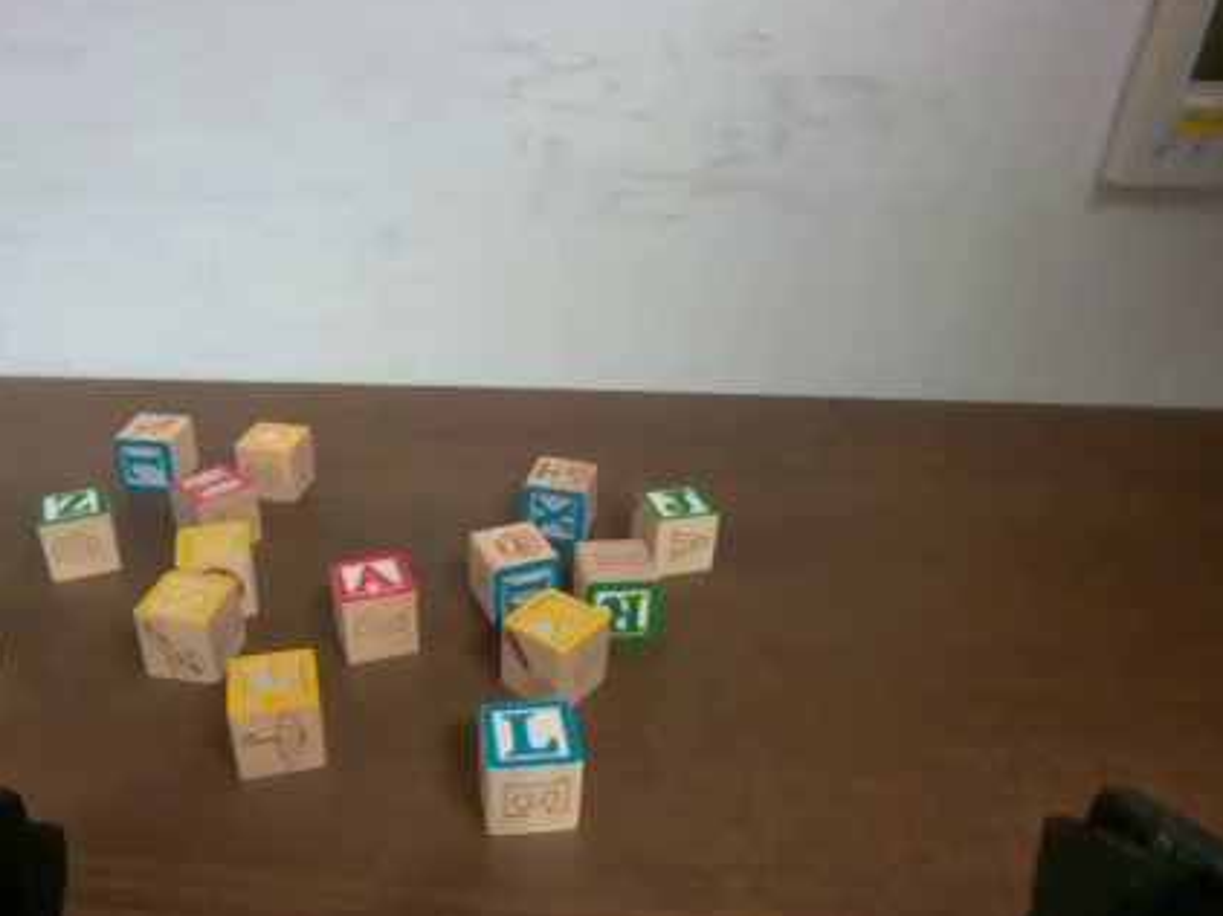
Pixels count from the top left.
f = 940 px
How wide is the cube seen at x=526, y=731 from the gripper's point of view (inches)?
1.3 inches
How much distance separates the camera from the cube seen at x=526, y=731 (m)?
0.301 metres
